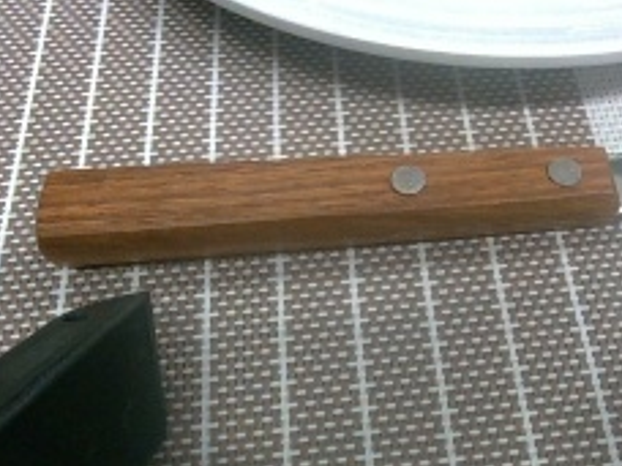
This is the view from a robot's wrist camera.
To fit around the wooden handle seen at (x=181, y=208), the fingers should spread 0.6 in.
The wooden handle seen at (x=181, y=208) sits 3.8 in from the camera.
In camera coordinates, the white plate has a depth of 4.2 in.
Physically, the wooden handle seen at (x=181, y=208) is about 3.8 in in length.
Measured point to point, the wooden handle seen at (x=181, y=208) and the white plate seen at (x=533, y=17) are 2.8 in apart.
